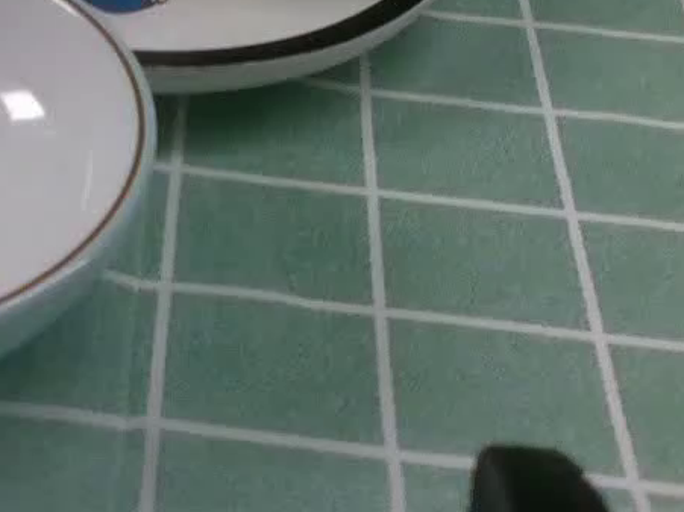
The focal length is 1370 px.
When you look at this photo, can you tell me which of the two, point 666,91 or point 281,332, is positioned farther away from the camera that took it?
point 666,91
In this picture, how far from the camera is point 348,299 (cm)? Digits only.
30.9
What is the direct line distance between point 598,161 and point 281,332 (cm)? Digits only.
10.6
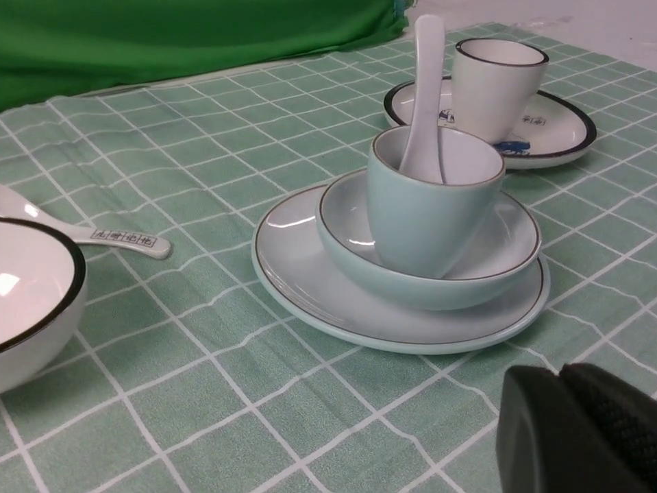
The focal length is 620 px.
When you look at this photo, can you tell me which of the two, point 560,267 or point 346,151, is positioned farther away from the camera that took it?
point 346,151
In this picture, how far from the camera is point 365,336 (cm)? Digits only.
31.7
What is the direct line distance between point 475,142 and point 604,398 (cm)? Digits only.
27.2
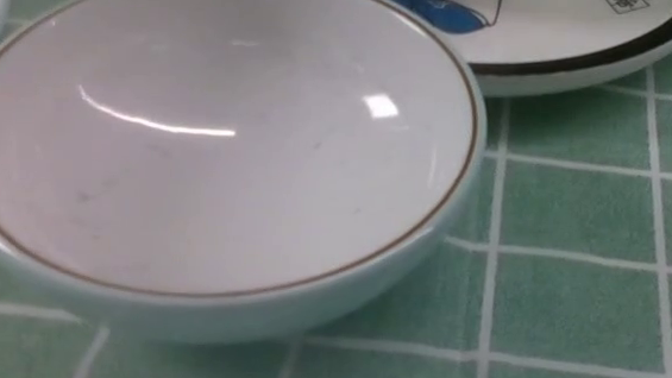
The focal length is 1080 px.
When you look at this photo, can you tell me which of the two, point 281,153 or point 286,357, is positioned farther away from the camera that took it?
point 281,153
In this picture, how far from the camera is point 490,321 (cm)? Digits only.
28.1
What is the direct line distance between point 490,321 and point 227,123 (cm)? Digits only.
10.1
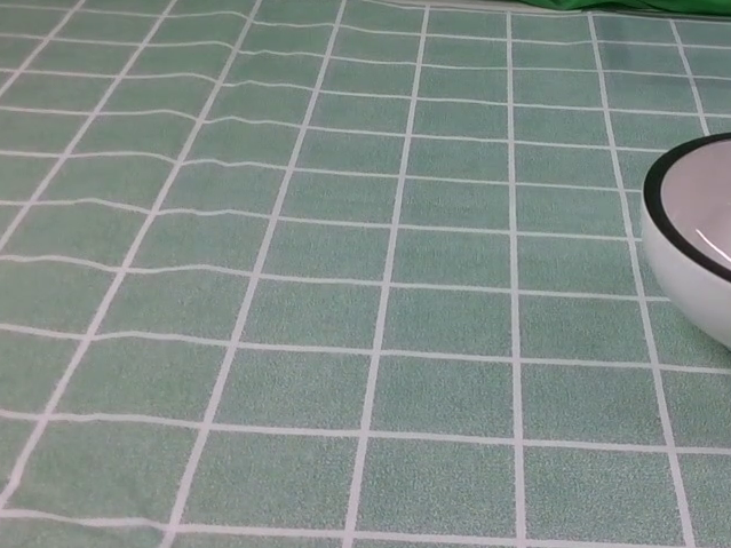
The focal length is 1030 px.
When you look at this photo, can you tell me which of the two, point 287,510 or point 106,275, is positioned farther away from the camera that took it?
point 106,275
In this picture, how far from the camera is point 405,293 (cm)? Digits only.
37.5
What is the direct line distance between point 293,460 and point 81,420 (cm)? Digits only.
6.6
